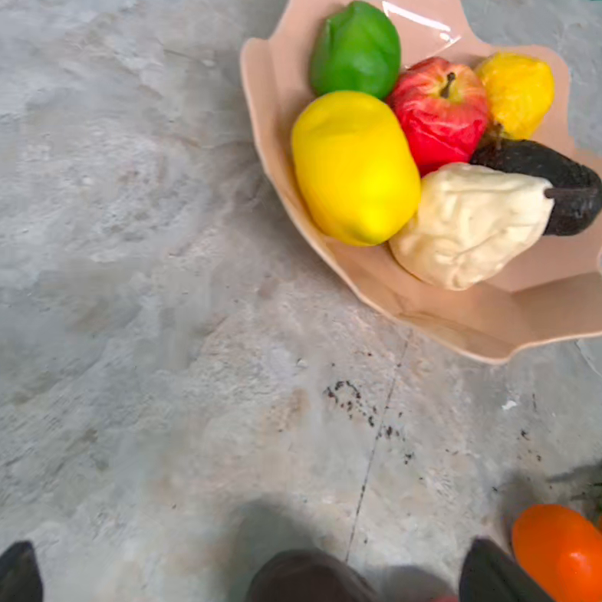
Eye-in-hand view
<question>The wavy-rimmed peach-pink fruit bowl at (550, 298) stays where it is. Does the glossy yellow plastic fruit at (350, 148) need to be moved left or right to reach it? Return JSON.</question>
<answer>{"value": "right"}</answer>
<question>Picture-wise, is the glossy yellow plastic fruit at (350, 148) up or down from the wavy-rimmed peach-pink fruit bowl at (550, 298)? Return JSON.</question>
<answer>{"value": "up"}</answer>
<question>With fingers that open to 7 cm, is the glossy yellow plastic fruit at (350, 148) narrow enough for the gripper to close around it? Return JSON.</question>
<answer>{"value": true}</answer>
